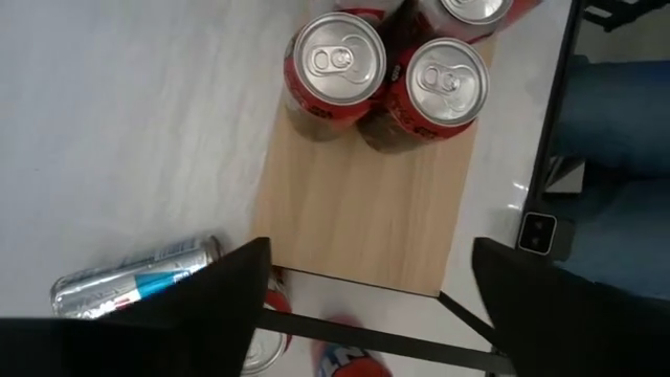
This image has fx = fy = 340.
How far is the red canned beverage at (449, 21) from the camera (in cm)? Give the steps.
True size ≈ 5.5 cm
Opposite edges: (412, 21), (501, 21)
Size in the image = 501 − 412 = 89 px
Distance = focal length × true size / size in the image = 340 × 5.5 / 89 = 21.0 cm
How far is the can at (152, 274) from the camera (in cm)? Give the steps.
True size ≈ 14.3 cm
Opposite edges: (53, 305), (220, 254)
Size in the image = √((220 − 53)² + (305 − 254)²) = 175 px
Distance = focal length × true size / size in the image = 340 × 14.3 / 175 = 27.8 cm
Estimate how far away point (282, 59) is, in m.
0.354
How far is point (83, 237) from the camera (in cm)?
32.8
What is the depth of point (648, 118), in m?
0.485
